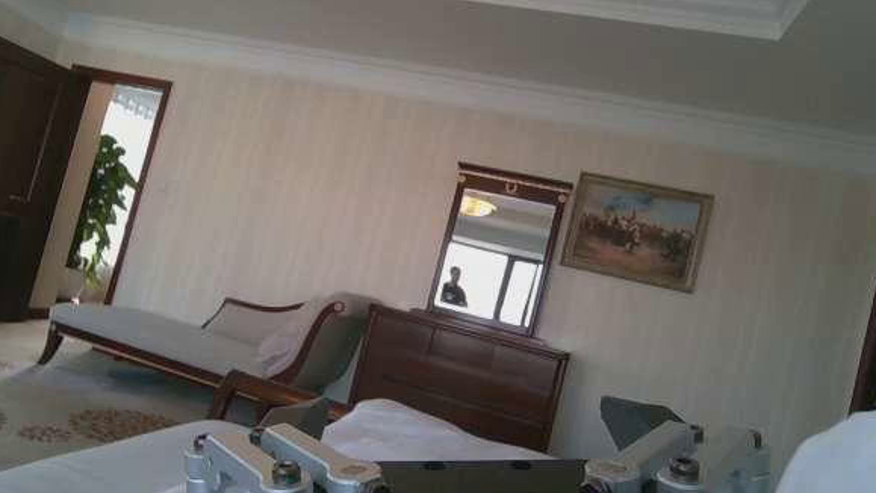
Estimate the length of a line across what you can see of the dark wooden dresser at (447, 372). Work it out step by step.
Physical span ≈ 109.2 cm
Opposite edges: (361, 351), (557, 400)
Span in pixels = sqrt((557 - 361)^2 + (400 - 351)^2) = 202 px
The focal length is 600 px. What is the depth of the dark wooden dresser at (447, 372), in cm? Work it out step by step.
Distance = focal length * physical span / span in pixels = 600 * 109.2 / 202 = 324.4 cm
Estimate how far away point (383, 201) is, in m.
3.875
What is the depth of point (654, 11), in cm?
268.5
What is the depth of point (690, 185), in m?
3.495
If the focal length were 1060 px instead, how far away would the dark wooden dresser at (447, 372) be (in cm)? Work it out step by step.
Distance = focal length * physical span / span in pixels = 1060 * 109.2 / 202 = 573.0 cm
